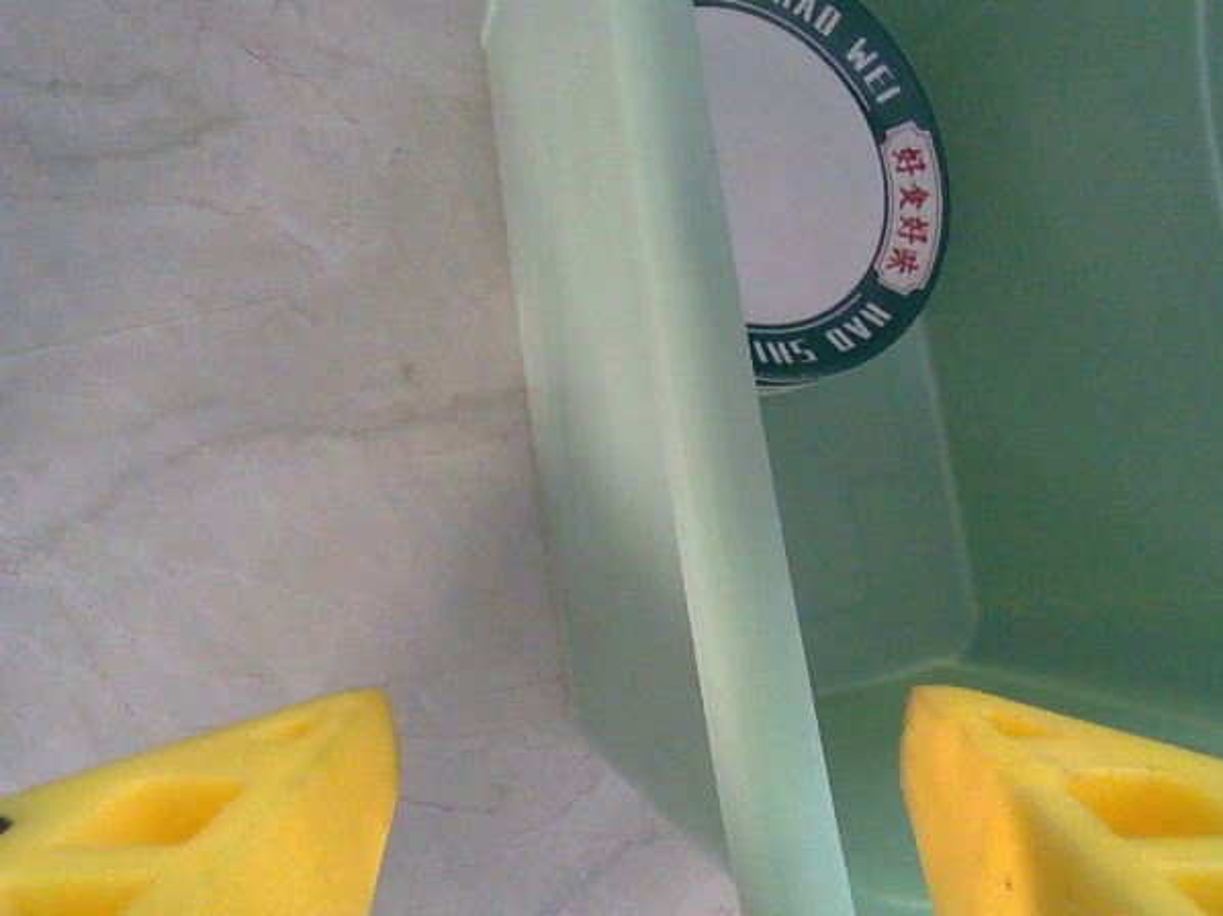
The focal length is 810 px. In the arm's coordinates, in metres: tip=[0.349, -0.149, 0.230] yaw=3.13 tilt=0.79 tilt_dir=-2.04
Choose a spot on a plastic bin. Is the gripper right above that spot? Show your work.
Plastic bin: at (1048, 506)
Spot straight below the gripper: (401, 656)
Gap right in the image ~ 0.254 m
Gap up in the image ~ 0.058 m
Image right, in the arm's axes = (cos(yaw), sin(yaw)) = (cos(3.13), sin(3.13)) = (-1.000, 0.012)
Image up, in the arm's axes = (-sin(yaw), cos(yaw)) = (-0.012, -1.000)
Move = gap right * image right + gap up * image up = 0.254 * (-1.000, 0.012) + 0.058 * (-0.012, -1.000) = (-0.255, -0.055) m
Goal = tip + move = (0.349, -0.149) + (-0.255, -0.055) = (0.094, -0.204) m
Length of the move = sqrt((-0.255)**2 + (-0.055)**2) = 0.261 m
Lined up (within 0.02 m)? 0.261 >= 0.02, so no
